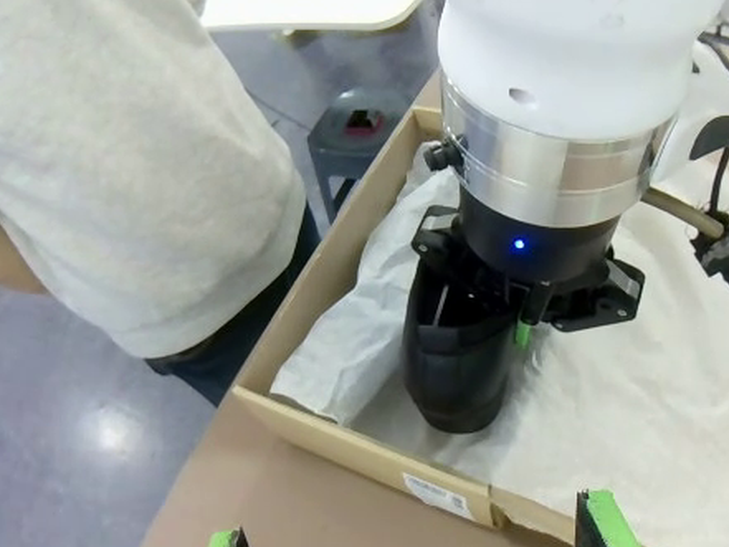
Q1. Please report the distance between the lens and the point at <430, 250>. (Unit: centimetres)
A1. 32.7

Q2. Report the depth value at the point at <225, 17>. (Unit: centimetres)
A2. 106.0

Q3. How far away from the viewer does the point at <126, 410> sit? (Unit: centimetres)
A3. 178.2

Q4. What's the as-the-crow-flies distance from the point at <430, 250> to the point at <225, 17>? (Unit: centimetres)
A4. 92.6

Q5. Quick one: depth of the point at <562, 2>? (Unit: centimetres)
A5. 13.9

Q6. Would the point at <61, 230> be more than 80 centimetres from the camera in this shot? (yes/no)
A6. No.

